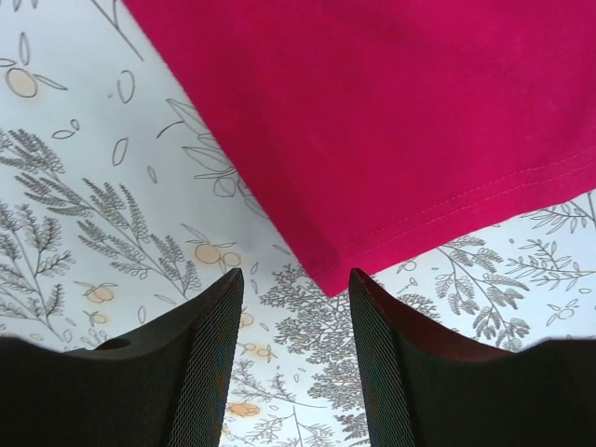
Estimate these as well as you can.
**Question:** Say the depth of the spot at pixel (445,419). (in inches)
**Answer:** approx. 2.2 inches

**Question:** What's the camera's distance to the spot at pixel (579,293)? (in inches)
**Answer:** approx. 7.2 inches

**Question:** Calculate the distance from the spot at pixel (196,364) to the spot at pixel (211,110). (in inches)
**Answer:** approx. 3.3 inches

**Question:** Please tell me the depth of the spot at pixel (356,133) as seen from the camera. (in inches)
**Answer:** approx. 5.1 inches

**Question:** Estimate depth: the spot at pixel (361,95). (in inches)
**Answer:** approx. 4.8 inches

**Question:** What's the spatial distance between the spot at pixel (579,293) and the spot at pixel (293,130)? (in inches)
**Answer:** approx. 6.6 inches

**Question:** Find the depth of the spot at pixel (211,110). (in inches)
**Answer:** approx. 4.9 inches

